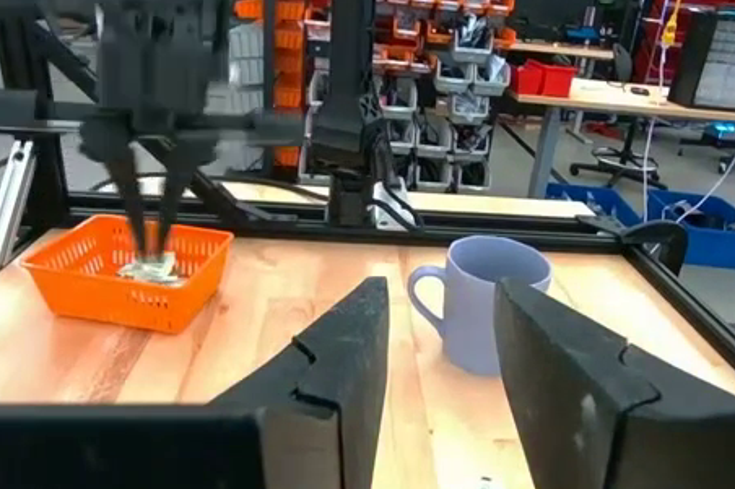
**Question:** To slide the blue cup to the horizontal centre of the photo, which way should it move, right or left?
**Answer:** left

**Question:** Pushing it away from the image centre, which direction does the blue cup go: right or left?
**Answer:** right

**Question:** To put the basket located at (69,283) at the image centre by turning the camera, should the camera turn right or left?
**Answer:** left

